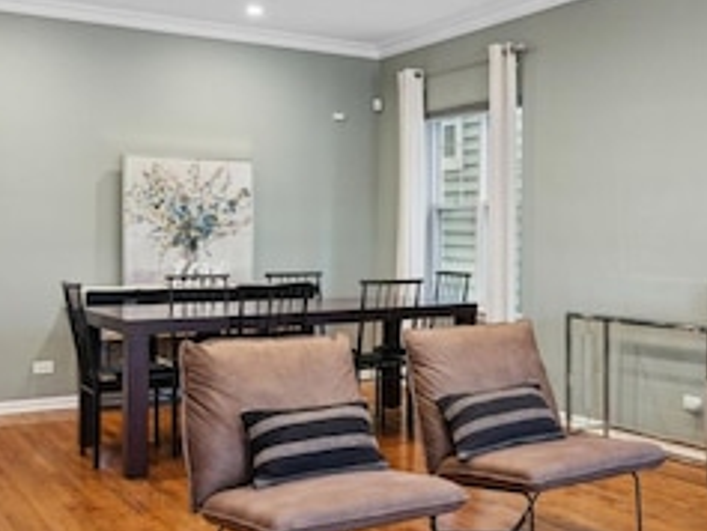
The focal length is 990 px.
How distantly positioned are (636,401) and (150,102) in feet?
13.7

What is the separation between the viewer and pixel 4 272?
285 inches

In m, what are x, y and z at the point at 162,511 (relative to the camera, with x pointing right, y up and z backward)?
(-0.82, -1.10, -4.70)

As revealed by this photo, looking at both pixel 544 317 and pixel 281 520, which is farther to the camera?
pixel 544 317

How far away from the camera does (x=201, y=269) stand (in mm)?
7677

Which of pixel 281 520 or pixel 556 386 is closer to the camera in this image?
pixel 281 520

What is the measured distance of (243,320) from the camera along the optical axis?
5.47 m

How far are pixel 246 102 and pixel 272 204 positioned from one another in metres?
0.81

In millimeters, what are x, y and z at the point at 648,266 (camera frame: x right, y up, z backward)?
(1700, -10, -5510)

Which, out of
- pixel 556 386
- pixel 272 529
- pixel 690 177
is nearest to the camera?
pixel 272 529

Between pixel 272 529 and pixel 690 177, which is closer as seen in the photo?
pixel 272 529

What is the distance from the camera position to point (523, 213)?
6.58 meters

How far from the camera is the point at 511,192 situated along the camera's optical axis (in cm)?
655

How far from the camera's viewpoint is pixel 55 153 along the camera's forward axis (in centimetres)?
735

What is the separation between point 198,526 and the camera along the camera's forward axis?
14.5 feet

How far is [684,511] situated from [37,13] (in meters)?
5.42

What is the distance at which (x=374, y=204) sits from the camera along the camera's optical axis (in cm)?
844

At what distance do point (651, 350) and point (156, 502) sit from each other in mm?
2714

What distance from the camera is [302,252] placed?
819 centimetres

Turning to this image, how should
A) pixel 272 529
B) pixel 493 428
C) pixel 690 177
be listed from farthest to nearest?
1. pixel 690 177
2. pixel 493 428
3. pixel 272 529

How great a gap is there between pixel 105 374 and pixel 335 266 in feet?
9.34

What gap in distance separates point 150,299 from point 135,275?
0.89 m

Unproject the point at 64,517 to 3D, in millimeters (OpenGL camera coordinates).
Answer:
(-1214, -1092, -4660)
